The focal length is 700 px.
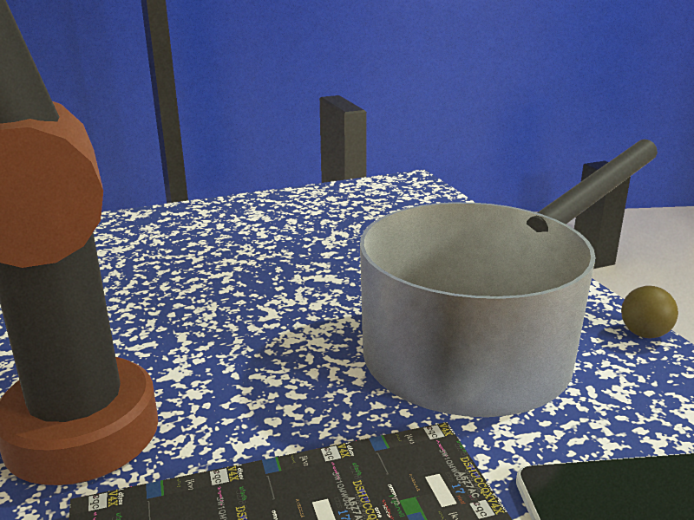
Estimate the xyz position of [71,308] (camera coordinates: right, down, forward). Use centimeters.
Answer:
(-15.9, 2.8, 40.2)

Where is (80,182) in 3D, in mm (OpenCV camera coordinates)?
(-138, -40, 362)

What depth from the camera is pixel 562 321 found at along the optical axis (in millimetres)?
468

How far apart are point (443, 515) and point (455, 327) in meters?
0.120

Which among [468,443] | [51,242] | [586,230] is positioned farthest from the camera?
[586,230]

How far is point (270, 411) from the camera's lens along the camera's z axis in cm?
49.2

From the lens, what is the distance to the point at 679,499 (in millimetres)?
403

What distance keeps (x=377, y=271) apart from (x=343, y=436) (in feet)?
0.371

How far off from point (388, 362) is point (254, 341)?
0.421 ft

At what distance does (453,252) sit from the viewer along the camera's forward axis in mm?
610

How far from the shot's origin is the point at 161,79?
234.4 cm

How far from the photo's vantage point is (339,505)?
395 mm

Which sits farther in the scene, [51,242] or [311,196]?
[311,196]

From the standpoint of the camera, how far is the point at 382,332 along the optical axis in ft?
1.631

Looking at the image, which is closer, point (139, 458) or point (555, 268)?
point (139, 458)

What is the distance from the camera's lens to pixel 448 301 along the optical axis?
44.8cm

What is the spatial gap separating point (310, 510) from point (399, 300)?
148 millimetres
